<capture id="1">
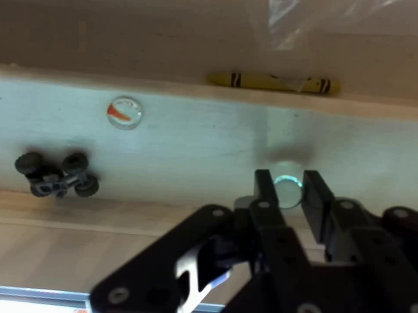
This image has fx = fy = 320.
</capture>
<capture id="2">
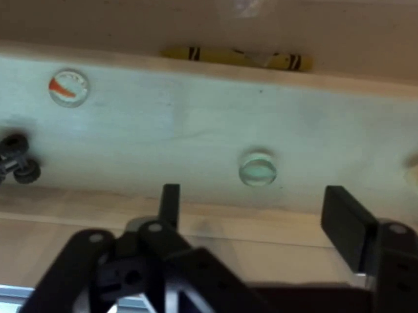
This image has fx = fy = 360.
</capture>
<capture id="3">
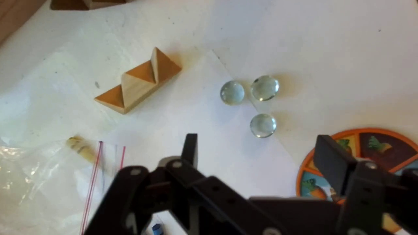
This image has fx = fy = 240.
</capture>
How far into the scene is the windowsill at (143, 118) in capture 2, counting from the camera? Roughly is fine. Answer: 166 mm
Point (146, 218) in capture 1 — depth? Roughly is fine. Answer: 199 mm
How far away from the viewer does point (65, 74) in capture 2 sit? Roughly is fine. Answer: 149 mm
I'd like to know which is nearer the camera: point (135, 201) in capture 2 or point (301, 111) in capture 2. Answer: Point (301, 111) in capture 2
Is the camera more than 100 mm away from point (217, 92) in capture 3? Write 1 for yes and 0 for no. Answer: 1
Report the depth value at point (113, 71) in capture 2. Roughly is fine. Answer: 149 mm
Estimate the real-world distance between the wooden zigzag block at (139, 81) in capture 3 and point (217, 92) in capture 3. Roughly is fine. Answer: 58 mm
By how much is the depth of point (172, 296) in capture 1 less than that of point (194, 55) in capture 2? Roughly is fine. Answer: 135 mm
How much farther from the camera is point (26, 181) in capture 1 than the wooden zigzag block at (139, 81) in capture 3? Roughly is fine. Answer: 30 mm
